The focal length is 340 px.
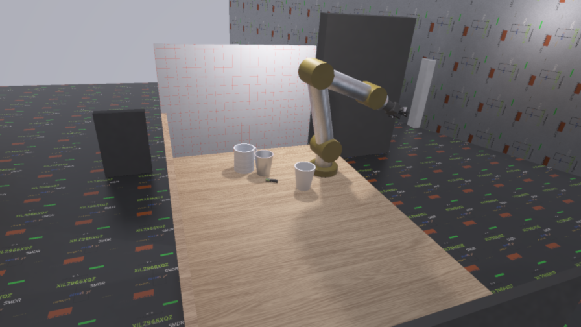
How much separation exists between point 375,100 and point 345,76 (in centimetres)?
19.3

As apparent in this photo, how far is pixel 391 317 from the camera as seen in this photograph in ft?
2.702

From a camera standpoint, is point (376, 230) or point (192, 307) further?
point (376, 230)

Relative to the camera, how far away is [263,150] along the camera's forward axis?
4.673 feet

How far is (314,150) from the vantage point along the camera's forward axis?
1.434 meters

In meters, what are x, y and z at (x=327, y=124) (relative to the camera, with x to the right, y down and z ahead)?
(0.147, -0.155, 1.341)

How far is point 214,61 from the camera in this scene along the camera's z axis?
162.6 centimetres

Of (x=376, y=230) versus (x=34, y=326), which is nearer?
(x=376, y=230)

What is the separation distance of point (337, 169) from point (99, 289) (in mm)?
1324

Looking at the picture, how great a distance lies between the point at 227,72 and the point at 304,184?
2.415 feet

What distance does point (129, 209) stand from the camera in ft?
7.559

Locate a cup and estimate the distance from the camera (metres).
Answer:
[304,176], 1.284 metres

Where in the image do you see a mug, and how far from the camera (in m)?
(244,158), 1.387 m

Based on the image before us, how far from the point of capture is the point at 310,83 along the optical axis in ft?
4.014

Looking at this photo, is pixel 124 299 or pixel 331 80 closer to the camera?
pixel 331 80

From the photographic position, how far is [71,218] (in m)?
2.179

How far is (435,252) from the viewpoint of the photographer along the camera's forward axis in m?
1.047

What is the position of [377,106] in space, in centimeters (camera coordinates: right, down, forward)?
(37.0, -24.3, 145.5)

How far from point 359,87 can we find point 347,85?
75mm
